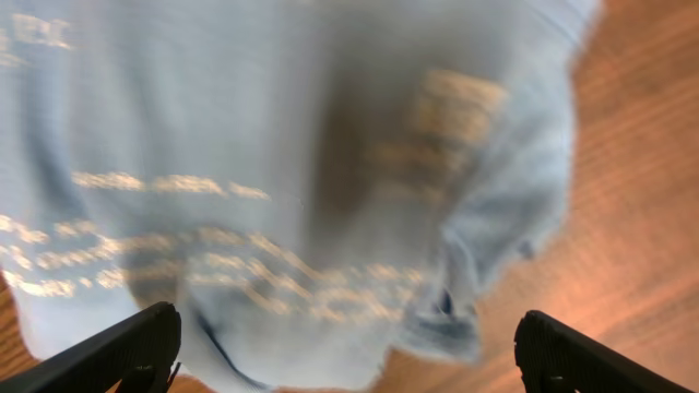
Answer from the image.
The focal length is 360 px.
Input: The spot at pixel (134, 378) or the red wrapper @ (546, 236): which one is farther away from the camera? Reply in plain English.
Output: I don't see a red wrapper.
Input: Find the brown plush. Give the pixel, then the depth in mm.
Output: I can't answer that: there isn't a brown plush in the photo.
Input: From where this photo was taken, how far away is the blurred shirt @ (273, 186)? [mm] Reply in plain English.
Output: 148 mm, roughly.
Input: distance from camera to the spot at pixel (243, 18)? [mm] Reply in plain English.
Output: Somewhere near 127 mm.
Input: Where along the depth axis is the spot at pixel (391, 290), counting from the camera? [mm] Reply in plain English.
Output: About 161 mm.
